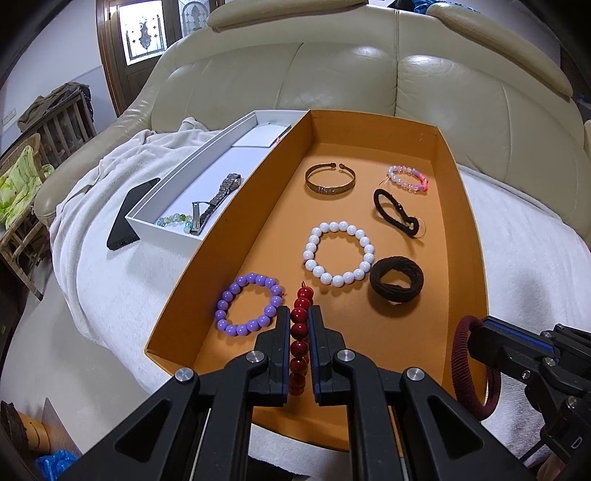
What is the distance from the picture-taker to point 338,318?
0.541 ft

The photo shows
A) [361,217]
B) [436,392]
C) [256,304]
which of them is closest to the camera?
[436,392]

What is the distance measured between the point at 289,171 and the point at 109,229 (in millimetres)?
288

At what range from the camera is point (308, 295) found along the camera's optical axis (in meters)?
0.136

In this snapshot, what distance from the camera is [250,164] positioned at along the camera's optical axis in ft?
1.032

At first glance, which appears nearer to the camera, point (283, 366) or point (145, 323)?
point (283, 366)

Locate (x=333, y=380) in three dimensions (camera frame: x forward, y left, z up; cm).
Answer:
(7.1, -1.3, -4.4)

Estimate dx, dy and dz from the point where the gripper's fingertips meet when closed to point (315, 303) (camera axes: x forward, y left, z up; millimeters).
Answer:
(43, -16, -4)

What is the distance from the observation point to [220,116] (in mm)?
445

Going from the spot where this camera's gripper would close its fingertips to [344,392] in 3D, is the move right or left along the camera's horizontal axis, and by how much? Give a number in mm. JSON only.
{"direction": "right", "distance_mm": 17}

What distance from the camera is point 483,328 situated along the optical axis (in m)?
0.075

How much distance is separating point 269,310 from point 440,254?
0.547ft

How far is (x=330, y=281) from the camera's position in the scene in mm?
177

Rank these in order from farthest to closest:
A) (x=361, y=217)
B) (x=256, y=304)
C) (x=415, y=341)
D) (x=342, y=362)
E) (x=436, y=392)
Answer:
(x=361, y=217), (x=256, y=304), (x=415, y=341), (x=342, y=362), (x=436, y=392)

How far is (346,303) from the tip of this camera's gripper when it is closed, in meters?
0.057

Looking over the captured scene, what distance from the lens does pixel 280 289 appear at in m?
0.179

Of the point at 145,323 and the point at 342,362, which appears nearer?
the point at 342,362

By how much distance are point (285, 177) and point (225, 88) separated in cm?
38.3

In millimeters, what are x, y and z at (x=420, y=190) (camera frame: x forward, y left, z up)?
(243, -155, 78)

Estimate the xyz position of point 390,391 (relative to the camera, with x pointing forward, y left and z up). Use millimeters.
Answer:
(63, -33, -47)

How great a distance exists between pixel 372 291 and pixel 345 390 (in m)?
0.119

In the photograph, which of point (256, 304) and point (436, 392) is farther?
point (256, 304)

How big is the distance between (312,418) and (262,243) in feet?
0.525

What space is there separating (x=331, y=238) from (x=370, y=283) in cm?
5.9

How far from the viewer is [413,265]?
0.570ft

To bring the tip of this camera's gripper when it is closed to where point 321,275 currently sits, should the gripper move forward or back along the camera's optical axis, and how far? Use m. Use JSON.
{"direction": "forward", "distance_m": 0.049}

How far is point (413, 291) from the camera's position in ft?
0.525
